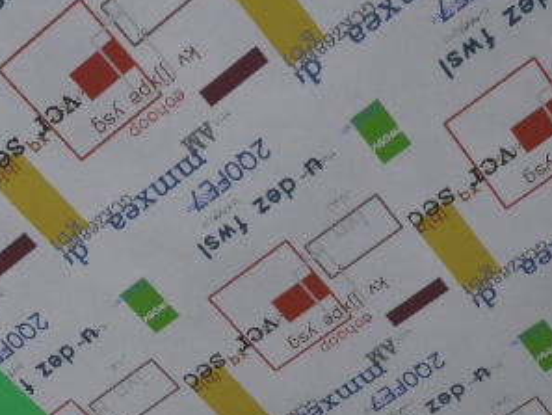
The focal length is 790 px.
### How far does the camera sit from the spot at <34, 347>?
It's about 24.0cm away.

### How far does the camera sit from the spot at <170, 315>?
Looks like 23.5cm.

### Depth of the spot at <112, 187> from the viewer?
22.3cm or so.

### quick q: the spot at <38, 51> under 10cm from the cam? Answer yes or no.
No.

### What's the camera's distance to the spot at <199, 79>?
I'd estimate 21.2cm.

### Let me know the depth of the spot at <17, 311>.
I'd estimate 23.6cm.

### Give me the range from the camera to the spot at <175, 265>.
Close to 23.0cm.

